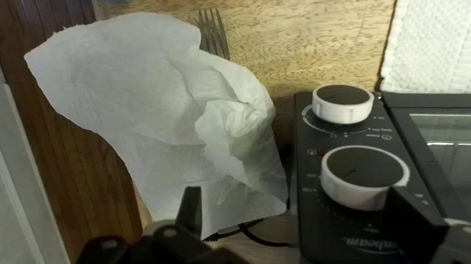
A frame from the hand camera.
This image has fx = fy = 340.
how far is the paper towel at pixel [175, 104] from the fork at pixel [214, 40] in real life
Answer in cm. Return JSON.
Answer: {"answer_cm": 6.9}
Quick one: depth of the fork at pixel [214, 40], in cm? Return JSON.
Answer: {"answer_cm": 30.9}
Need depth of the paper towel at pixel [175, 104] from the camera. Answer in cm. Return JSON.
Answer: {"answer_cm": 31.2}
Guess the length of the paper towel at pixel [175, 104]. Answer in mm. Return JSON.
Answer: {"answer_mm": 240}
